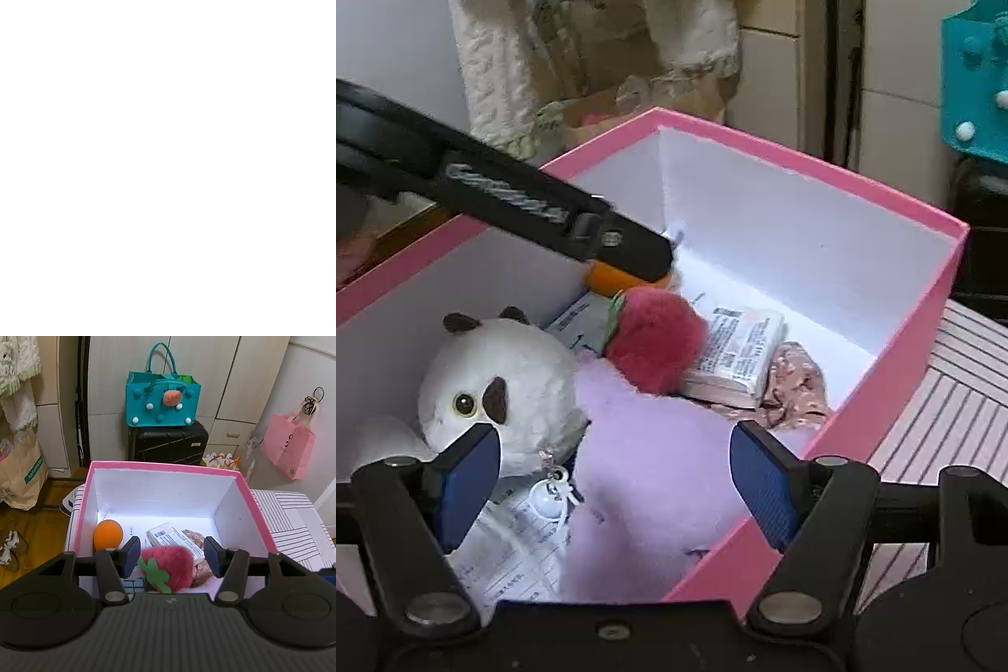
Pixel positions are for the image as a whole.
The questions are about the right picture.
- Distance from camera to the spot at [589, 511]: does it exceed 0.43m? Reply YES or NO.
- NO.
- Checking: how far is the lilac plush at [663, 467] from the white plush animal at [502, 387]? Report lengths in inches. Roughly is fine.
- I'd say 3in.
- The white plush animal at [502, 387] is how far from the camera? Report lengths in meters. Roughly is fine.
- Looks like 0.25m.
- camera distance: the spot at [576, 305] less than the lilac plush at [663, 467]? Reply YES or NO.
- NO.
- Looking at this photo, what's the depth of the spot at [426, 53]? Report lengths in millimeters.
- Depth: 1287mm.
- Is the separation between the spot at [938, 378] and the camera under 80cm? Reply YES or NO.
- YES.
